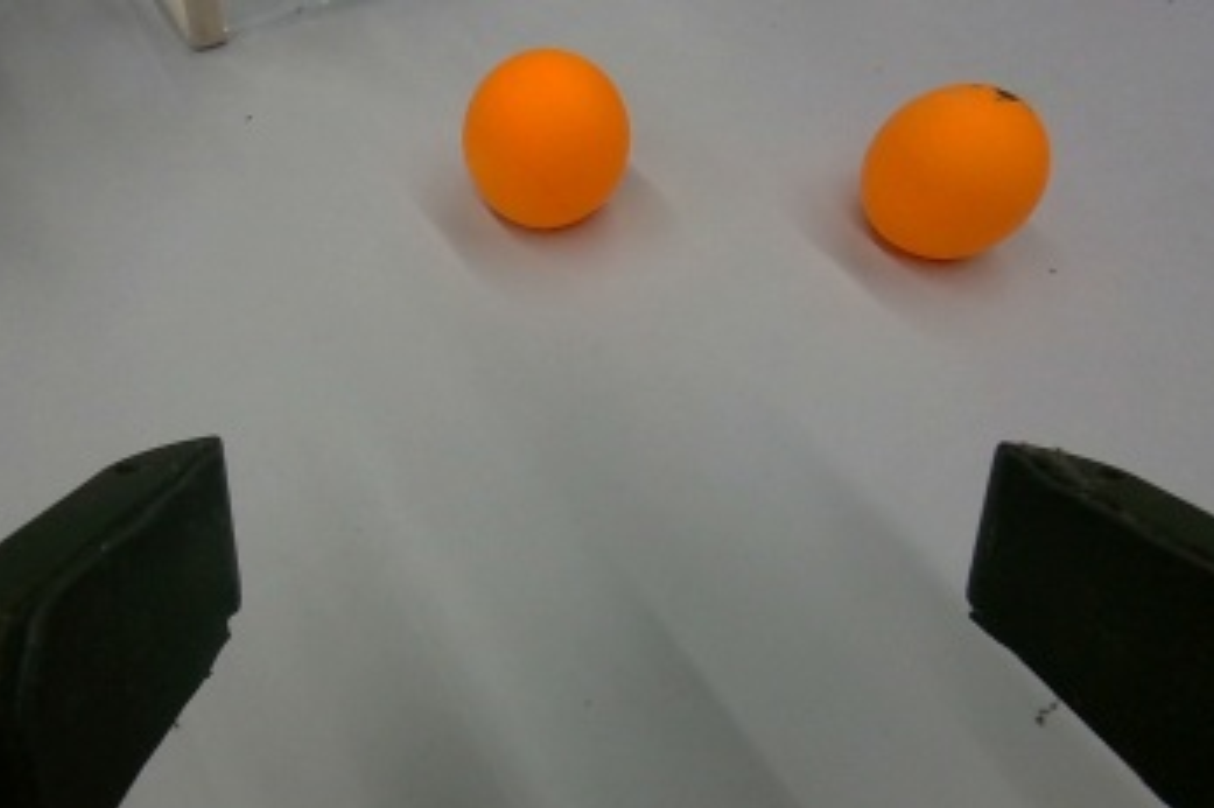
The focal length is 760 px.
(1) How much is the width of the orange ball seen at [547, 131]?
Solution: 3.8 centimetres.
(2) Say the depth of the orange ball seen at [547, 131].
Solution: 16.6 centimetres.
